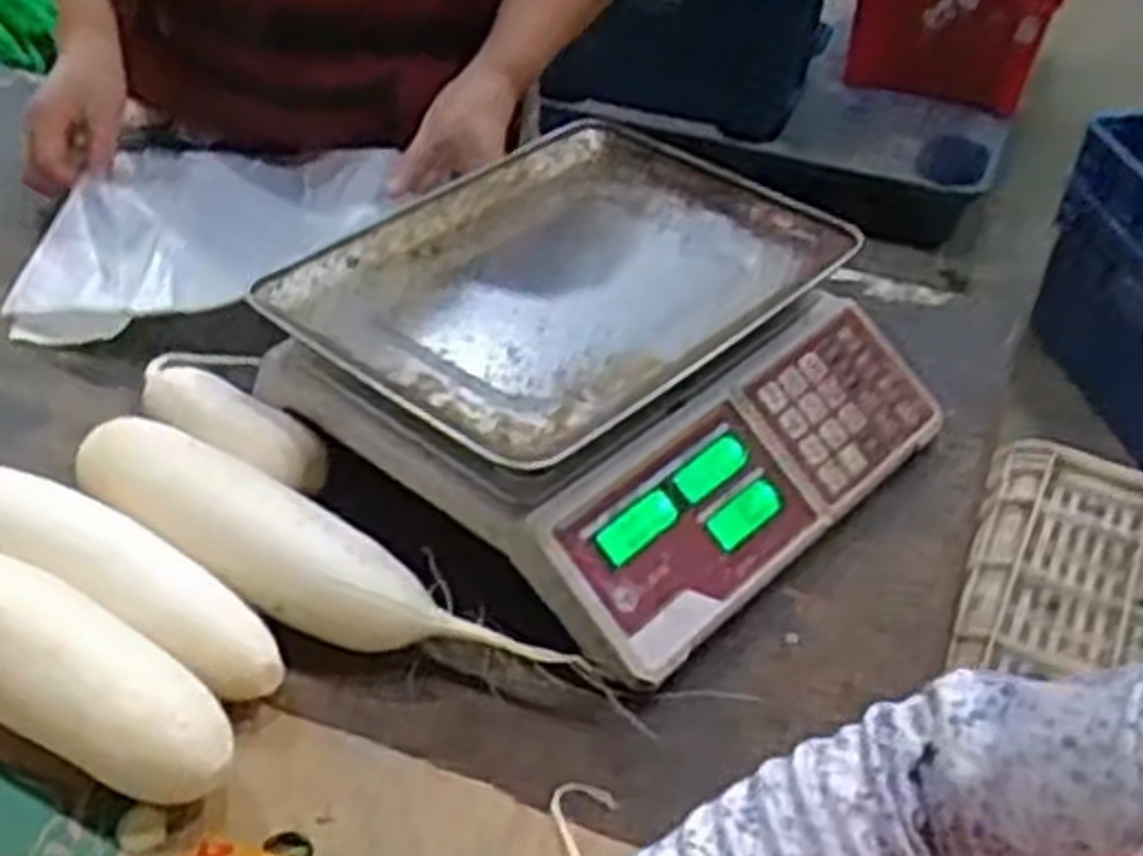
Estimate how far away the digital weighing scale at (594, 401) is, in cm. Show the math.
Opposite edges: (314, 254), (686, 665)
Physical span ≈ 34.6 cm
Span in pixels = √((686 − 314)² + (665 − 254)²) = 554 px
Focal length ≈ 1320 px
Depth = focal length × physical span ÷ span in pixels = 1320 × 34.6 ÷ 554 = 82.4 cm
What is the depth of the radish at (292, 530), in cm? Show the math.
Opposite edges: (133, 415), (561, 666)
Physical span ≈ 26.9 cm
Span in pixels = √((561 − 133)² + (666 − 415)²) = 496 px
Depth = focal length × physical span ÷ span in pixels = 1320 × 26.9 ÷ 496 = 71.6 cm
